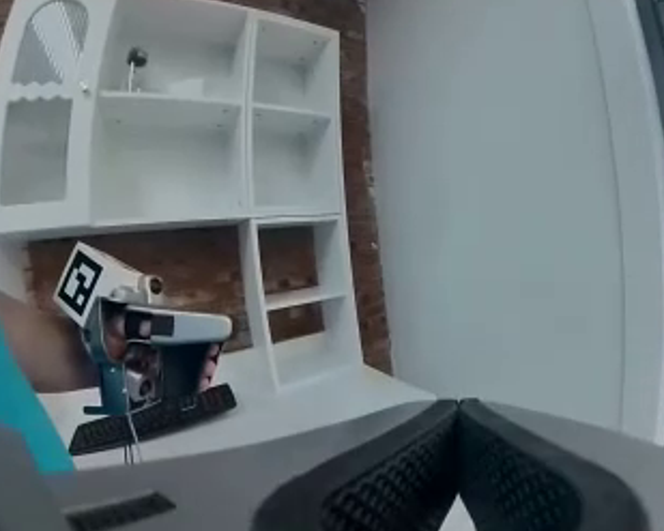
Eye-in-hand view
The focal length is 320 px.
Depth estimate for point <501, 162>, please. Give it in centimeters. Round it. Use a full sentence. The scene depth at point <501, 162> is 83 cm.
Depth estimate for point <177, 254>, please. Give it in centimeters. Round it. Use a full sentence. Point <177, 254> appears at a camera distance of 117 cm.
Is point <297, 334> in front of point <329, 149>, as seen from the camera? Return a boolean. False
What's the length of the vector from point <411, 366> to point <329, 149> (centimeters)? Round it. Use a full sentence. In the real scene, point <411, 366> and point <329, 149> are separated by 96 cm, point to point.
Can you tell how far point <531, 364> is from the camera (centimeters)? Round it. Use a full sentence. The distance from the camera to point <531, 364> is 82 cm.
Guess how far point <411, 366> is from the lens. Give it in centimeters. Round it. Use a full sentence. The scene depth at point <411, 366> is 139 cm.
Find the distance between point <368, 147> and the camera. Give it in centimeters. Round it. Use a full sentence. In camera coordinates, point <368, 147> has a depth of 147 cm.
